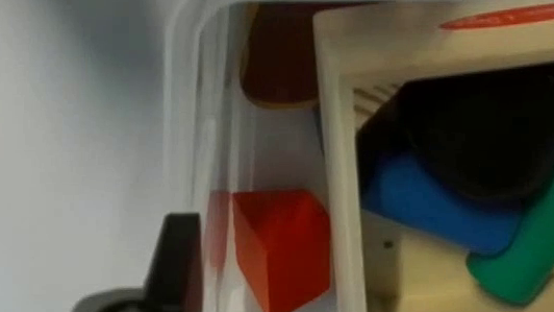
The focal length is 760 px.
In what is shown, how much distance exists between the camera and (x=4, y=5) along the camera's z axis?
27.1 cm

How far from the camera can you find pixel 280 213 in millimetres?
319

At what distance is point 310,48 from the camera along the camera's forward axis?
0.271m

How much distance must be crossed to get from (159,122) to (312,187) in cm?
7.2

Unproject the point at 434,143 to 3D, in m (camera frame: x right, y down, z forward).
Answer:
(0.050, -0.004, 0.245)

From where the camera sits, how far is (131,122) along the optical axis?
0.304 m

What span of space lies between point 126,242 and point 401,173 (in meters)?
0.137

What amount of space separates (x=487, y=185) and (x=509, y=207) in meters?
0.031

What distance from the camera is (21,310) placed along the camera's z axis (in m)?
0.356

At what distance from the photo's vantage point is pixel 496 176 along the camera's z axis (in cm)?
24.8

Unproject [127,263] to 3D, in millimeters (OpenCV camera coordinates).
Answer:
(-68, 49, 346)

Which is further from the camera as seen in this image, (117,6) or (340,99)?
(117,6)

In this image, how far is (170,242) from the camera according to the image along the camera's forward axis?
5.59 inches

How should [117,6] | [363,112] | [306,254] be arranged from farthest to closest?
1. [306,254]
2. [117,6]
3. [363,112]

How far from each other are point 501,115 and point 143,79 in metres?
0.135

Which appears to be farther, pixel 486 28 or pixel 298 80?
pixel 298 80

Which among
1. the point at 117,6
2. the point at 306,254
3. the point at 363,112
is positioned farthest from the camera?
the point at 306,254

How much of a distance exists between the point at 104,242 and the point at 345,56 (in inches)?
6.48

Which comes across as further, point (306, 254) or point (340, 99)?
point (306, 254)

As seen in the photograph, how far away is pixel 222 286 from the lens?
0.358 m

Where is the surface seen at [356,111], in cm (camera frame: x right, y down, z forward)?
(2.3, -1.3, 21.8)

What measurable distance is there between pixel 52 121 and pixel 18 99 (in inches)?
0.61

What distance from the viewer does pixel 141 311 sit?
0.383 ft
